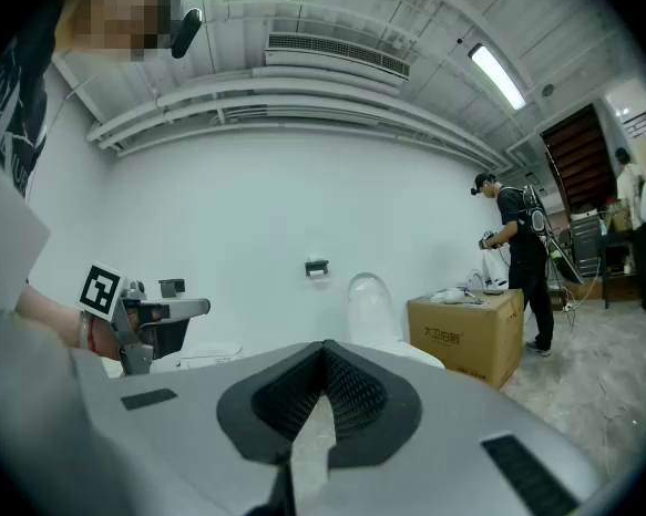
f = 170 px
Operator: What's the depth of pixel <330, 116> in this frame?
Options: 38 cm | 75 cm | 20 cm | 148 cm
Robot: 148 cm
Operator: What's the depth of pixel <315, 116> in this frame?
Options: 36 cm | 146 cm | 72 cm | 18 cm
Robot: 146 cm
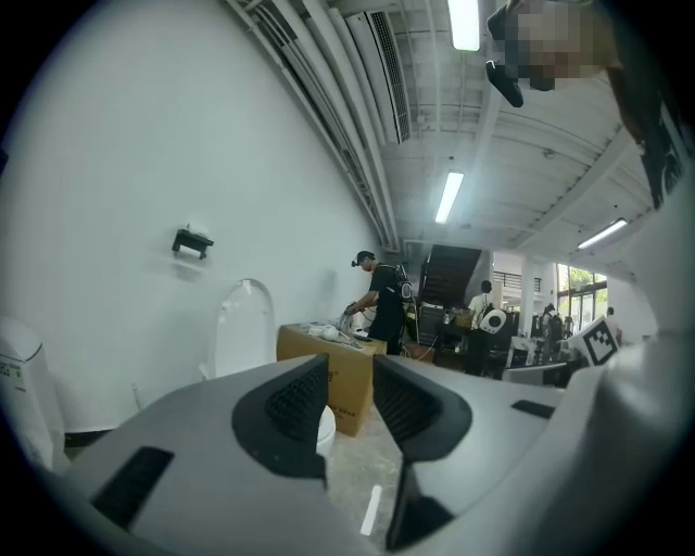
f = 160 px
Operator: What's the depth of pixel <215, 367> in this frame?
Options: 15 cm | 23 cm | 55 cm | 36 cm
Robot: 55 cm
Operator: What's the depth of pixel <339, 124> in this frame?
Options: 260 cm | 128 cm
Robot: 128 cm
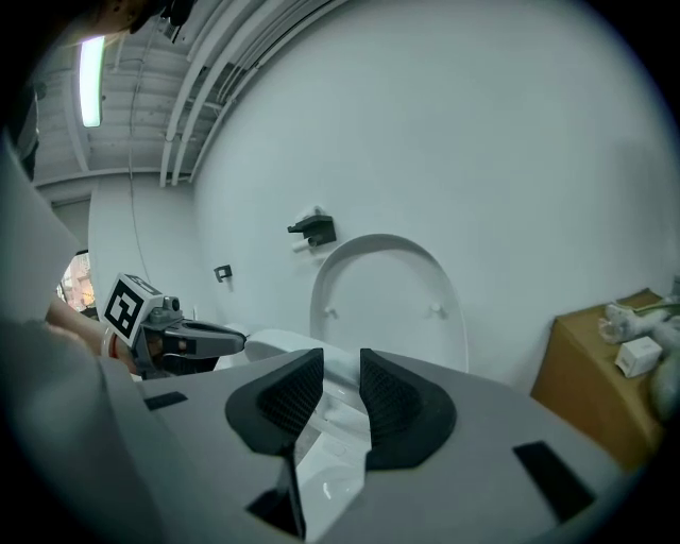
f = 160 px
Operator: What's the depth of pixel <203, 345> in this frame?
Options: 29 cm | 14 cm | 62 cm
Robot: 14 cm
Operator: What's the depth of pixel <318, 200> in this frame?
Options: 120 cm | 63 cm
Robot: 63 cm
